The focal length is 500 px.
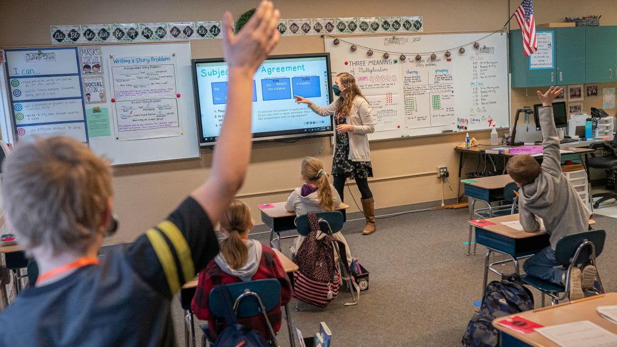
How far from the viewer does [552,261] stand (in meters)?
2.78

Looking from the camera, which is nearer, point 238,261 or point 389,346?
point 238,261

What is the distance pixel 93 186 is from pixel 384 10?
18.7 ft

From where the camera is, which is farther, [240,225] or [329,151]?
[329,151]

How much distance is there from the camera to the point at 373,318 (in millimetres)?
3338

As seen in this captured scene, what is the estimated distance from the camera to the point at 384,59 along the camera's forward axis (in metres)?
5.91

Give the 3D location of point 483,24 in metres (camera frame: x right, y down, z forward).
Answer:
(2.21, -1.88, 6.31)

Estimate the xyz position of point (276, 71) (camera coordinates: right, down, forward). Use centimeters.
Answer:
(-35, -112, 547)

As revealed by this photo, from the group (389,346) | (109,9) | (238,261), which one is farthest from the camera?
(109,9)

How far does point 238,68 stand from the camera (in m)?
0.76

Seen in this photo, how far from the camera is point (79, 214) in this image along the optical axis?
0.67 m

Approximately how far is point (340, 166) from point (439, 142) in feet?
5.48

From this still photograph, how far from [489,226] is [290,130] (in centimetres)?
294

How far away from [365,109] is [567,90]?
3362mm

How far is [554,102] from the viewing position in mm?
6430

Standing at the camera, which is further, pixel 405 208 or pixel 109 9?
pixel 405 208

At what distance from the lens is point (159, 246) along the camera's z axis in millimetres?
699

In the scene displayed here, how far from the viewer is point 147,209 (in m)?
5.30

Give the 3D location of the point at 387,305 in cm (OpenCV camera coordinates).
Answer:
(56, 94, 354)

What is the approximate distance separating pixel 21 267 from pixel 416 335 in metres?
2.51

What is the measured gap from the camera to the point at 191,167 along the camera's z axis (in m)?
5.41

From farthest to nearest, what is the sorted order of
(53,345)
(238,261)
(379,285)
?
(379,285)
(238,261)
(53,345)

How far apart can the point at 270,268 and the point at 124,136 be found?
11.0 ft
